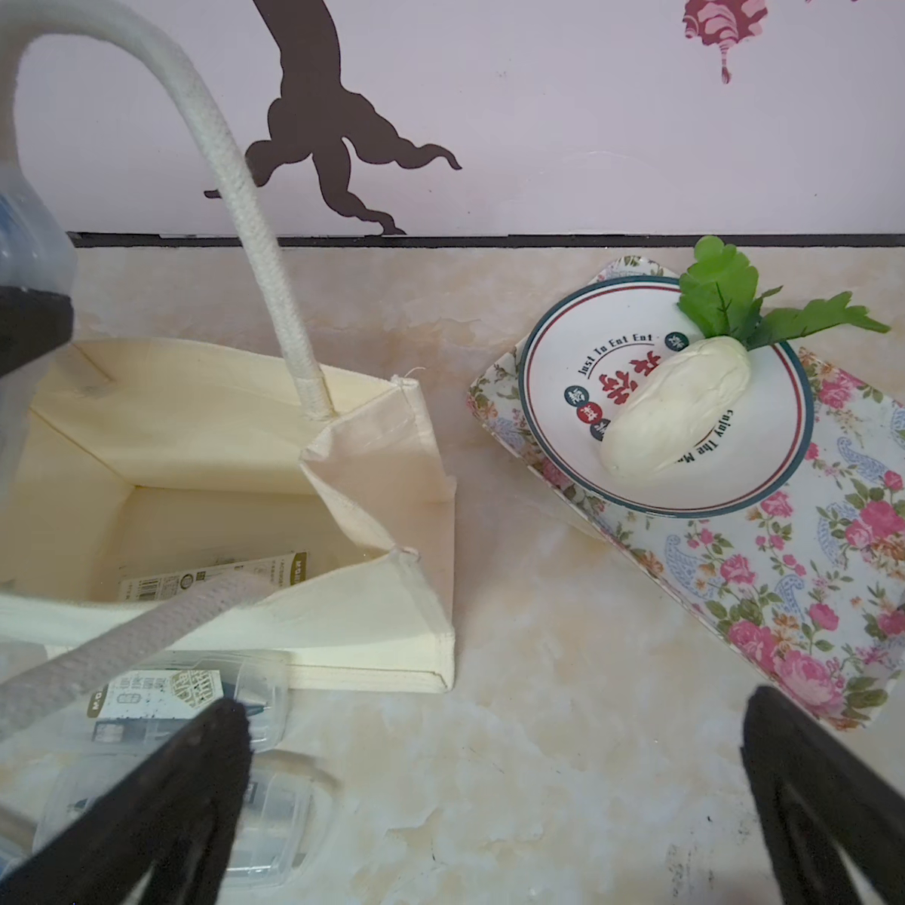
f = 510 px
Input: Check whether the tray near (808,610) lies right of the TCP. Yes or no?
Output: yes
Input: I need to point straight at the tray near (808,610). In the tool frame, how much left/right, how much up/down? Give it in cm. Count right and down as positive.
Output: 18.4, 13.4
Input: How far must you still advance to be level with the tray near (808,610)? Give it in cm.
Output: 16.5
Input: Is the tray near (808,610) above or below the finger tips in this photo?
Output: above
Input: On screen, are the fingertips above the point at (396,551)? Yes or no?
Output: no
